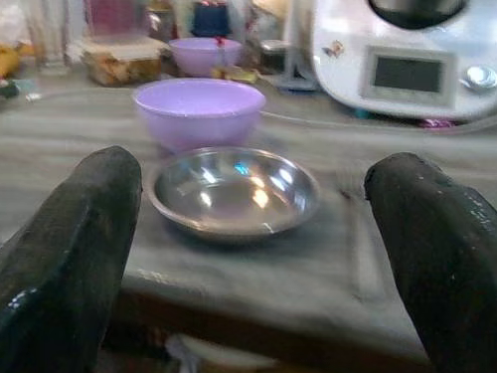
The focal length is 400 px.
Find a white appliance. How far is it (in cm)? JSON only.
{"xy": [455, 69], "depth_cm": 55.5}
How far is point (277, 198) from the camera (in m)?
0.343
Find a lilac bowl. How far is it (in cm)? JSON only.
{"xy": [208, 100], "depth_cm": 50.0}
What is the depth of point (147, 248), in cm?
29.4
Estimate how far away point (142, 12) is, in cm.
80.0
